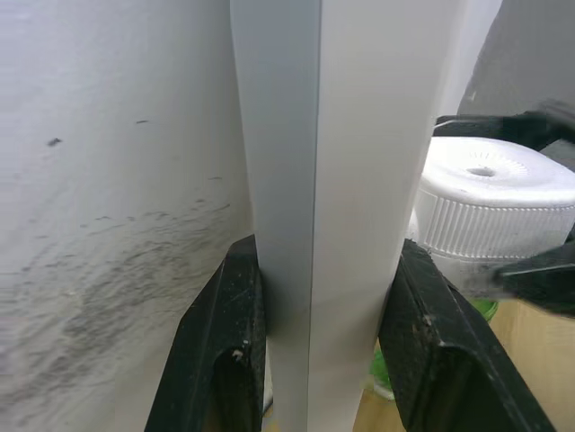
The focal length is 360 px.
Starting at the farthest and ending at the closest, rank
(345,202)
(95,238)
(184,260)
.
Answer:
(184,260)
(95,238)
(345,202)

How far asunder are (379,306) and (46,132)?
0.08 m

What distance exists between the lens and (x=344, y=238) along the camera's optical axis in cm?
6.1

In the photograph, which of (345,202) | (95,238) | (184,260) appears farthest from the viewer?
(184,260)

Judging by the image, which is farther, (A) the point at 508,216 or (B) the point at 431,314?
(A) the point at 508,216

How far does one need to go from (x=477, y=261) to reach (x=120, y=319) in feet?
0.35

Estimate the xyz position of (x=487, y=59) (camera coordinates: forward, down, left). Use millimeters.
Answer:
(593, -258, -339)

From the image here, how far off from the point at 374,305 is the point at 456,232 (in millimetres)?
37

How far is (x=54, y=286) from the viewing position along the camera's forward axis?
89mm

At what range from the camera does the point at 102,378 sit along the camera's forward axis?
118 millimetres

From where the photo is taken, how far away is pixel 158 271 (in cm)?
11.2

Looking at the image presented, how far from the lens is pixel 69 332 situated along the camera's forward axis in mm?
100

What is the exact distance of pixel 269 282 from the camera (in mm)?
72

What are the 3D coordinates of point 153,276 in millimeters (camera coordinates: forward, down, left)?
(112, 20, 42)

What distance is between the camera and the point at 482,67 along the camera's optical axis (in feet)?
1.97

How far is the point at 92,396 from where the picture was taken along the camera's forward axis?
118mm

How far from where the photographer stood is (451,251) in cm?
9.7

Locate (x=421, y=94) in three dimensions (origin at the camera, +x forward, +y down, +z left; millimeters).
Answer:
(52, -17, -20)

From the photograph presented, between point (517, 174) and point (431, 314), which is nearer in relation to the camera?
point (431, 314)

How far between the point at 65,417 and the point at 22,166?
8.8 cm

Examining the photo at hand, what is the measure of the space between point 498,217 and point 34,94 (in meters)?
0.11

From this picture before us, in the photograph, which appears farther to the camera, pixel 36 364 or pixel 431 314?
pixel 36 364

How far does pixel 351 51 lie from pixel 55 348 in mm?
108
